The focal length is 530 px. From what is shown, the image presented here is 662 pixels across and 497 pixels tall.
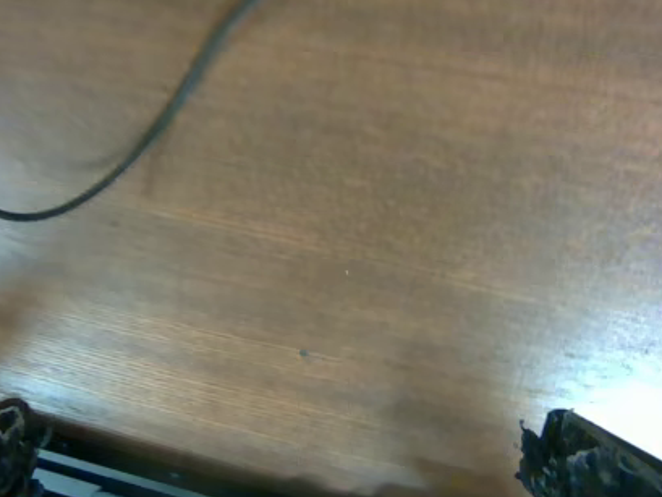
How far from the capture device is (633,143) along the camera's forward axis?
268mm

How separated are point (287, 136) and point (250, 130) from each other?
0.021 meters

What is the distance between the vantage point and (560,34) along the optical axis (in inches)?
10.42

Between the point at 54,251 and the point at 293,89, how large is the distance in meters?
0.178

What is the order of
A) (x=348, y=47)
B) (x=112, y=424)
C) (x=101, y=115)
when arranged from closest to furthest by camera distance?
(x=348, y=47) < (x=101, y=115) < (x=112, y=424)

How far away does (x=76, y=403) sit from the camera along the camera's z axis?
12.82 inches

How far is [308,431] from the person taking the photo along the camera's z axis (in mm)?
309

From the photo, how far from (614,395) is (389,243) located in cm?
14.1

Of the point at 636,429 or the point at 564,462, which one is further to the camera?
the point at 636,429

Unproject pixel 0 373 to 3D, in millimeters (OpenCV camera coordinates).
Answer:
(-217, 82, 330)

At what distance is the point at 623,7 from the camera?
0.260 metres

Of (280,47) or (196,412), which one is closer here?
(280,47)

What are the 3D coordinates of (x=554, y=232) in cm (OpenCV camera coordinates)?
(11.4, -0.8, 27.8)

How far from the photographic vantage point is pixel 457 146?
0.277 m

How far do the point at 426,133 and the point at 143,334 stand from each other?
202mm

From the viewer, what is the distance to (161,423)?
32.0 centimetres

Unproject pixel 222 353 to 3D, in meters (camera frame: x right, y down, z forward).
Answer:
(-0.065, 0.062, 0.309)

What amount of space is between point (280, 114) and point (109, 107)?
10.3cm

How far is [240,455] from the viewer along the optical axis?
31.7 cm

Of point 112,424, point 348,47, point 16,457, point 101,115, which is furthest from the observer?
point 112,424

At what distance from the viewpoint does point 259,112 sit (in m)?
0.287

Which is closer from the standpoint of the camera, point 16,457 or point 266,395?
point 16,457

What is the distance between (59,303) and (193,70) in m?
0.166
